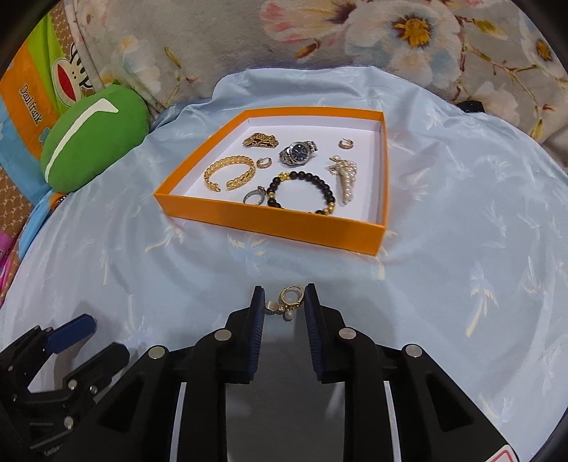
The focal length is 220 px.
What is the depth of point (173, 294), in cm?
14.6
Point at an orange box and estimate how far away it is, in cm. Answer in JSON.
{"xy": [269, 223], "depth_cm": 15.6}
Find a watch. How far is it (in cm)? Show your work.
Location: (297, 152)
Opposite edges: (292, 143), (304, 165)
Apparent span = sqrt((304 - 292)^2 + (165 - 143)^2) = 25 px
True span ≈ 2.6 cm
Depth = focal length * true span / apparent span = 220 * 2.6 / 25 = 22.9 cm
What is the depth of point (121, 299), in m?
0.147
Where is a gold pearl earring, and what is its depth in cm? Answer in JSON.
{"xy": [289, 300], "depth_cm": 13.1}
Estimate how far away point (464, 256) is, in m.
0.130
